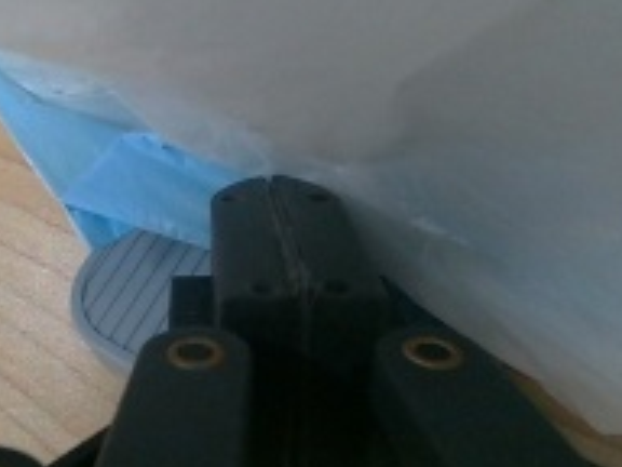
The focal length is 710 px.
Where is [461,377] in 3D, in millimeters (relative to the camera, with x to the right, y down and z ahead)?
(14, 14, 70)

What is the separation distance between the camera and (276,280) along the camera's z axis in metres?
0.081

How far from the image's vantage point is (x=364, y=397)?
0.082 m

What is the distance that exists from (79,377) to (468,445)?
0.308ft

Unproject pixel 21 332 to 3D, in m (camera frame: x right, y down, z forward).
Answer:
(-0.060, 0.021, 0.140)

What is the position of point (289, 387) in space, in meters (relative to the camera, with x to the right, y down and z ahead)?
(-0.003, 0.017, 0.081)

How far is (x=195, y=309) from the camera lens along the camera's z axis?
89 millimetres

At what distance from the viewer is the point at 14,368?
0.135 metres

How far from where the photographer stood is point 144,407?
63 mm

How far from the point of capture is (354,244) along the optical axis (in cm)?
8.8

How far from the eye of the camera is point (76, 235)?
15.3cm

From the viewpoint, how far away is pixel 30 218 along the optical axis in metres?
0.157

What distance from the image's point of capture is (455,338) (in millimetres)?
76
